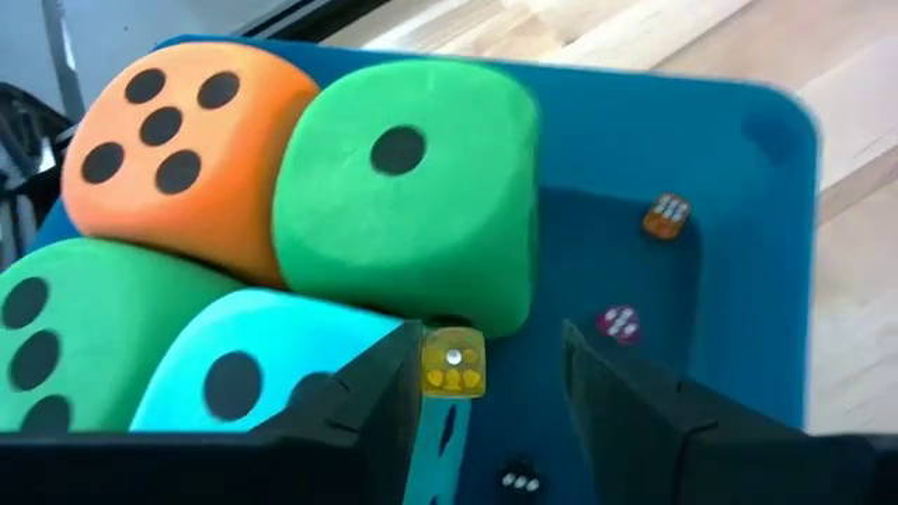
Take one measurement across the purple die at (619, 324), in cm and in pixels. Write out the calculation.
True span ≈ 1.5 cm
Opposite edges: (597, 324), (639, 324)
Span in pixels = 639 − 597 = 42 px
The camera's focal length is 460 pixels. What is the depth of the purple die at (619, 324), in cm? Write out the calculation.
Depth = focal length × true span ÷ span in pixels = 460 × 1.5 ÷ 42 = 16.4 cm
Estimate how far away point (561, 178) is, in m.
0.205
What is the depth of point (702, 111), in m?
0.150
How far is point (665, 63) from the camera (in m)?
0.226
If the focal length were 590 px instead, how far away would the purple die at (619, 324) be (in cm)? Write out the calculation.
Depth = focal length × true span ÷ span in pixels = 590 × 1.5 ÷ 42 = 21.1 cm
